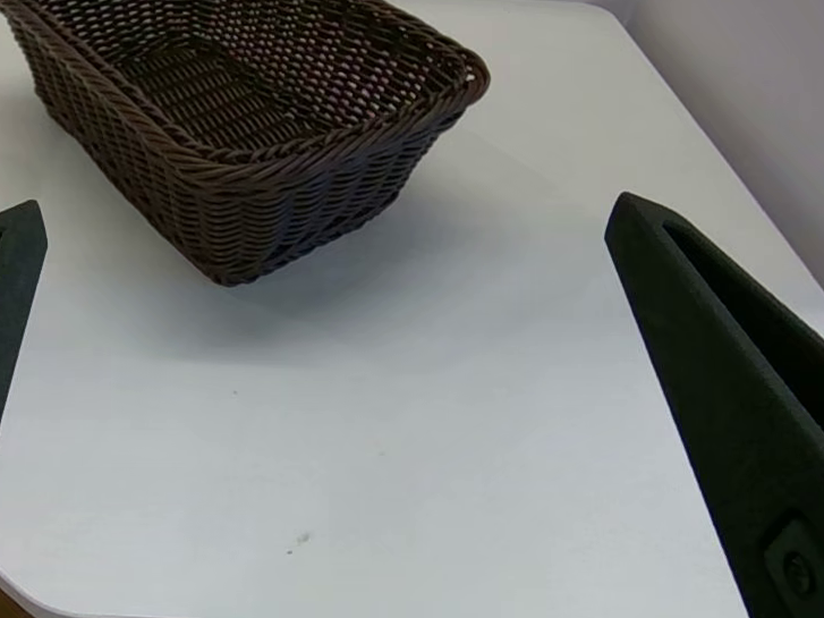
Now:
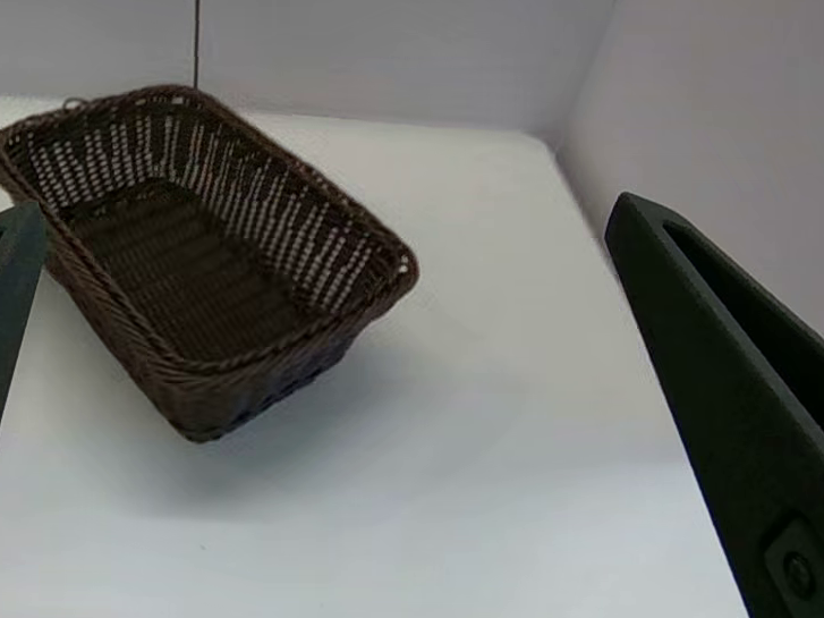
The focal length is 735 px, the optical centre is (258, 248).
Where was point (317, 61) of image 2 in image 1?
out of view
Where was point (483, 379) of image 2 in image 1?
[562, 228]
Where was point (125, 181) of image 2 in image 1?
[143, 33]
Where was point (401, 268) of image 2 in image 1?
[468, 76]
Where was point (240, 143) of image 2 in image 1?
out of view
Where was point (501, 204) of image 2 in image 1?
[569, 67]
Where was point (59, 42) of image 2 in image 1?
out of view
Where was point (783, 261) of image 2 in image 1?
out of view
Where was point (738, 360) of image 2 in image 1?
on the gripper
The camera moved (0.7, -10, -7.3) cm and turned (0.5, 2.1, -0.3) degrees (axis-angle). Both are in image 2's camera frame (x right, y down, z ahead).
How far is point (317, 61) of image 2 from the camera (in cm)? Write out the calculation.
In image 1: out of view, so can't triangulate
Depth ~ 74.5 cm
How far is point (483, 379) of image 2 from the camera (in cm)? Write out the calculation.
In image 1: (562, 228)
Lens distortion: small
Without the rotation = (562, 228) rotated by (-0.5, -2.1, 0.3) degrees = (531, 236)
Disparity in y = 236 - 379 = -143 px
Pixels from centre = 236 - 248 = -12 px
Depth = (focal length * move down - pixels from centre * move ahead) / disparity = (735 * (-10) - (-12) * (-7.3)) / (-143) = (-7350 - 87.6) / (-143) = -7437.6 / (-143) = 52.0 cm
